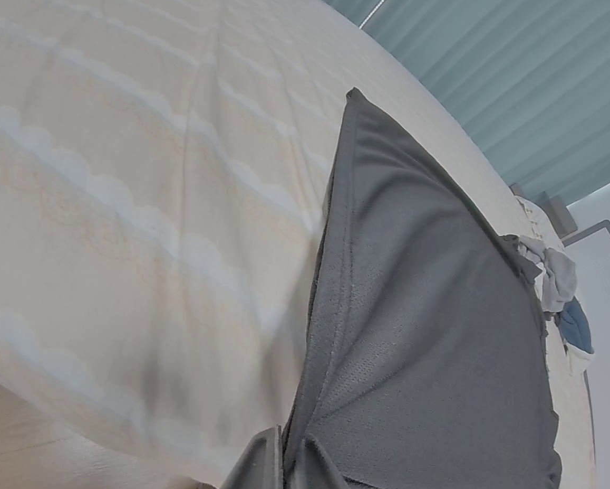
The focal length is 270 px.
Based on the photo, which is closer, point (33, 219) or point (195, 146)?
point (33, 219)

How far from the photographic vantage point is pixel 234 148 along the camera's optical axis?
18.3cm

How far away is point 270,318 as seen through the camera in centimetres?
13.6

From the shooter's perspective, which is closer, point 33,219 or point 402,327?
point 33,219

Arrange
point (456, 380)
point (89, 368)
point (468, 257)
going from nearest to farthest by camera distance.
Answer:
point (89, 368) < point (456, 380) < point (468, 257)

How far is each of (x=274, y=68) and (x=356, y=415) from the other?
0.34 m

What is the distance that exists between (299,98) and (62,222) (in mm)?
256

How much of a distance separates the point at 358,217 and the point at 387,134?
18.3 cm

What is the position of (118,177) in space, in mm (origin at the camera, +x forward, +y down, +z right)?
(121, -37, -93)

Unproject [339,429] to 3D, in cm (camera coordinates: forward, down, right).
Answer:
(12.2, 9.5, 2.0)

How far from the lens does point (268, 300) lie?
140 millimetres

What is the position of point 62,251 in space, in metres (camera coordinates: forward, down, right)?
(0.091, -0.002, -0.102)

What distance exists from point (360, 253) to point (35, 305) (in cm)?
18.5

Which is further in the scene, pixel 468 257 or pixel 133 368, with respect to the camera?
pixel 468 257

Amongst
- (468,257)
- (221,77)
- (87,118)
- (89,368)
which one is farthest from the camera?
(468,257)

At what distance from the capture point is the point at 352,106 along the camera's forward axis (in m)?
0.33

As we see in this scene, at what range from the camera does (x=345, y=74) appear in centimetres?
43.4

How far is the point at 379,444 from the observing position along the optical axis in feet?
0.42

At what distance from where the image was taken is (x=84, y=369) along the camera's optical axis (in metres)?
0.08

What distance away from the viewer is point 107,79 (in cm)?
14.7

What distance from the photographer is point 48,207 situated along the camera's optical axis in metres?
0.09

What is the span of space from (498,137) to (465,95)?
0.33 meters

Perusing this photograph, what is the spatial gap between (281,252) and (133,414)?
114 mm
